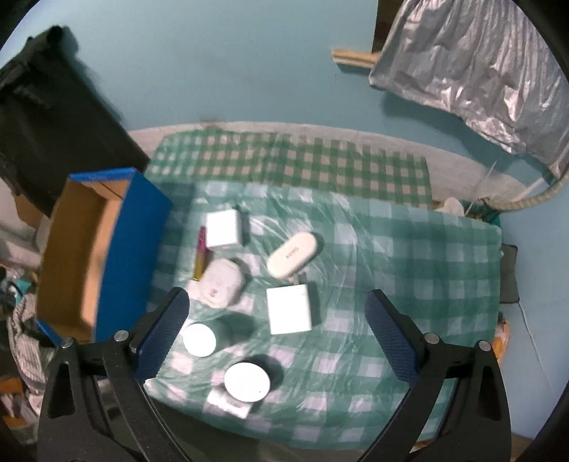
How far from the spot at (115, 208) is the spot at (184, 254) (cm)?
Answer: 22.2 centimetres
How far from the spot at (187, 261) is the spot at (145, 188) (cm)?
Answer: 12.9 centimetres
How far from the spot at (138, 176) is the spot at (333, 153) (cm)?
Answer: 65.0 centimetres
